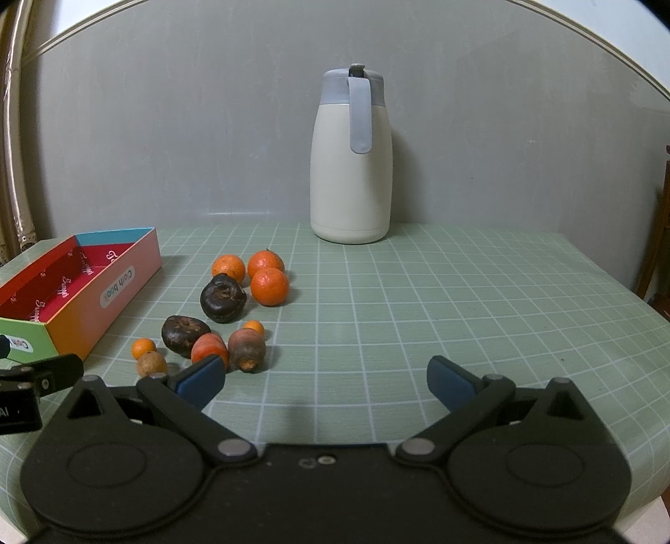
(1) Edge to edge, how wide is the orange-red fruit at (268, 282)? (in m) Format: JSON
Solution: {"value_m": 0.039}
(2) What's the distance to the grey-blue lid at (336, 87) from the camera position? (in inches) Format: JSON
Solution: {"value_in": 14.6}
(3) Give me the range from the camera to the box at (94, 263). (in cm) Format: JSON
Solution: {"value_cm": 39.0}
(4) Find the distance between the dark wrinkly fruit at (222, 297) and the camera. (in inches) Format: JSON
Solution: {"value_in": 11.4}
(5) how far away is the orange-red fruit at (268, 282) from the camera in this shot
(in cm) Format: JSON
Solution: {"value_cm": 30.5}
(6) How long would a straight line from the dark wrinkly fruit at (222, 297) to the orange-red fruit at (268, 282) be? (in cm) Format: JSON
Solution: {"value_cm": 4.8}
